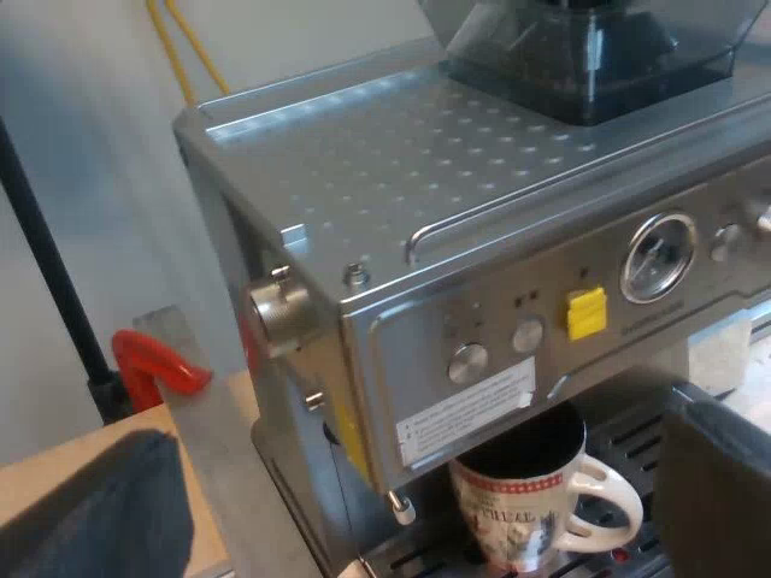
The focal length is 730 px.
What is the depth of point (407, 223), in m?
0.284
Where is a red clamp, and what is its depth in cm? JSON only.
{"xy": [146, 360], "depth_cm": 67.6}
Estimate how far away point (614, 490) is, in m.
0.405
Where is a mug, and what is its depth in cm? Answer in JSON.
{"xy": [518, 484], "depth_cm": 39.4}
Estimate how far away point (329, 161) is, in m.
0.339
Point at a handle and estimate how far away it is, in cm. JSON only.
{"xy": [595, 478], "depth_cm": 40.9}
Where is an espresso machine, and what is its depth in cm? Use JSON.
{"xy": [472, 234], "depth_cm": 27.2}
